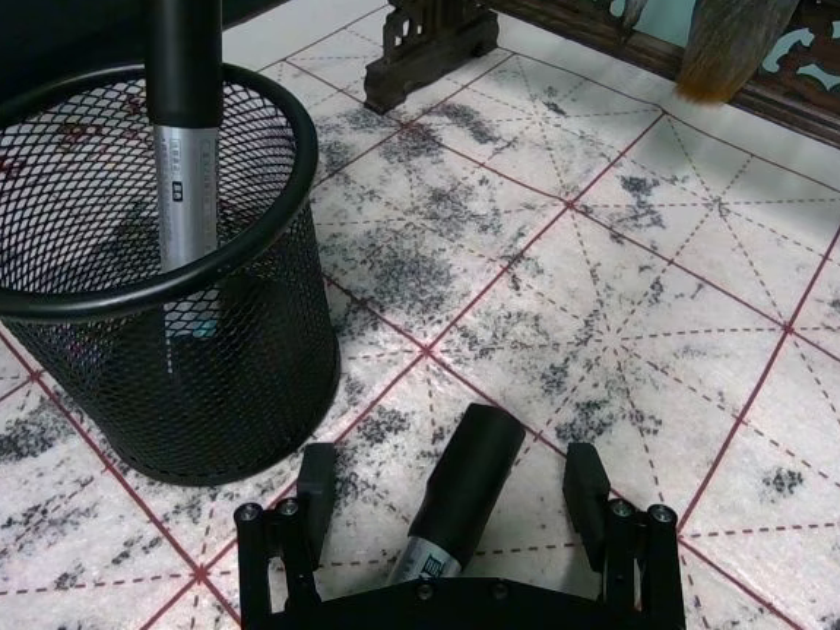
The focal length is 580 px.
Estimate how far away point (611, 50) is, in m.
0.249
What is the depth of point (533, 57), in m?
0.338
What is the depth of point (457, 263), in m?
0.236
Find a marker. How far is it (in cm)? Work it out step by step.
Position in the image: (466, 456)
Opposite edges: (426, 487), (488, 515)
Size in the image = sqrt((488 - 426)**2 + (515 - 487)**2) = 68 px
Actual size ~ 1.9 cm
Depth = focal length * actual size / size in the image = 580 * 1.9 / 68 = 16.2 cm
